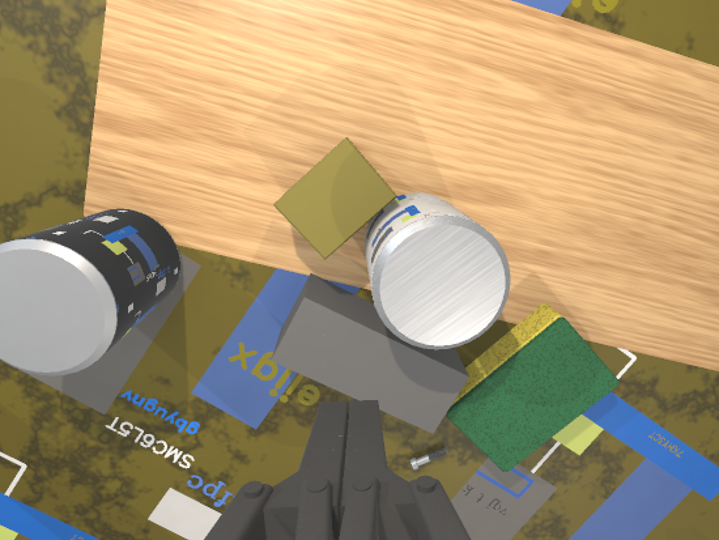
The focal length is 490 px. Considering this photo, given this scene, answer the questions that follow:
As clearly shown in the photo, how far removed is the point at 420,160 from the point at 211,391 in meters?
0.24

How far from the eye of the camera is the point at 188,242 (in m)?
0.36

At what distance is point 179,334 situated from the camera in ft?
1.23

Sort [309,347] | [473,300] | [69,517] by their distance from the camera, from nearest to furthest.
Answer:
[473,300] → [309,347] → [69,517]

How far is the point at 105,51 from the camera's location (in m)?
0.32

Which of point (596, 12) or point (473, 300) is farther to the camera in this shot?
point (596, 12)

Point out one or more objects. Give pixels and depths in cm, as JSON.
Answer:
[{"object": "sponge", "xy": [528, 387], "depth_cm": 35.4}, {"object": "block", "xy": [335, 199], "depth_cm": 29.4}, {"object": "can", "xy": [434, 272], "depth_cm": 25.2}, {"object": "bolt", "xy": [428, 458], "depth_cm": 40.2}]

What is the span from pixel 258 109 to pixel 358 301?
5.89 inches

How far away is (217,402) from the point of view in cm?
39.1

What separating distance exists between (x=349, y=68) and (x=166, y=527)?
397mm

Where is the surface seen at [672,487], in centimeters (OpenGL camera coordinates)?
(27.8, -19.3, -42.5)

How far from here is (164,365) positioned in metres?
0.38

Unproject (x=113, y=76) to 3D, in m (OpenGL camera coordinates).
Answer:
(-0.160, 0.126, -0.326)

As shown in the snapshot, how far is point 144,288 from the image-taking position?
0.29 m

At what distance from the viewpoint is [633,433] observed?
1.344 feet

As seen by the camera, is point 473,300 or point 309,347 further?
point 309,347

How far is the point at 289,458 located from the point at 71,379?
179mm

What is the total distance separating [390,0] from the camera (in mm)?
318
